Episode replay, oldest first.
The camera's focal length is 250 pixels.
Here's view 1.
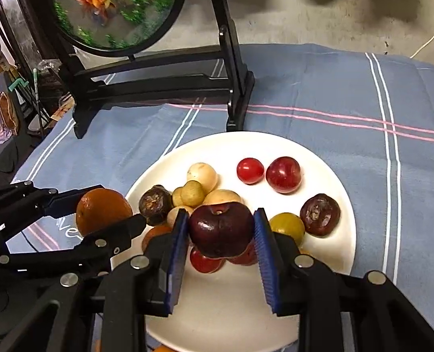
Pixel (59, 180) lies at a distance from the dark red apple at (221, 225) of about 0.403 m.
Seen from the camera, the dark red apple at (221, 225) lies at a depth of 0.111 m.
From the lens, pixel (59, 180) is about 0.388 m away.
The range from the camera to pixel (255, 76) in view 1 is 0.412 m.
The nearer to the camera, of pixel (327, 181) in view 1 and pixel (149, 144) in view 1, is pixel (327, 181) in view 1.
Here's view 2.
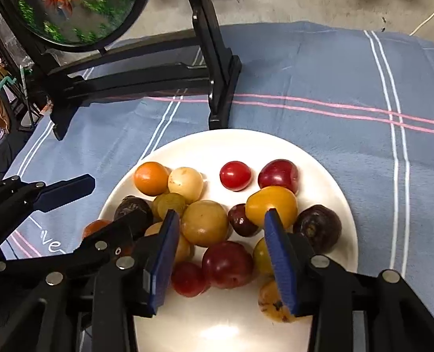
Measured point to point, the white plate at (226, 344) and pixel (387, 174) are 0.223 m apart.
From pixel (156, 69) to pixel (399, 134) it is 0.333 m.
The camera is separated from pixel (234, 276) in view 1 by 0.232 m.
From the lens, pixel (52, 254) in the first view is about 0.106 m away.
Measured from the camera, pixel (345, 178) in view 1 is 0.253 m away.
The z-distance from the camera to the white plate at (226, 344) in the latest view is 0.182 m.
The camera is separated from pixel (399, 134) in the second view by 0.215 m.
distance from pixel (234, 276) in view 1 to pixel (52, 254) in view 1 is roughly 0.174 m
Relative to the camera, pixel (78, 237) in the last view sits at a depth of 0.283 m.
